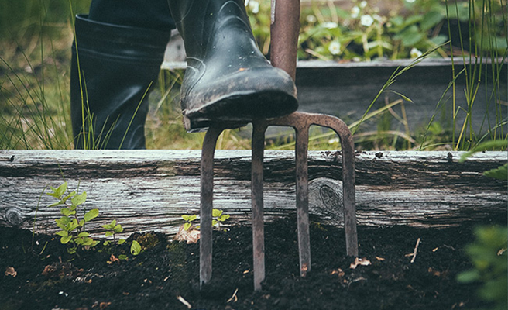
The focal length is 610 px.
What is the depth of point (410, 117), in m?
1.265
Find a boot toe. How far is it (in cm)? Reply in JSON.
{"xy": [241, 98], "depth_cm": 66.3}
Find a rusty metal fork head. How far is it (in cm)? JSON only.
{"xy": [257, 189], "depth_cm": 73.9}
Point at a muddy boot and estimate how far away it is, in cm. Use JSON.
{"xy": [112, 82], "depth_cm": 96.2}
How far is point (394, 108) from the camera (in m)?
1.271
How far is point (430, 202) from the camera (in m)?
0.810
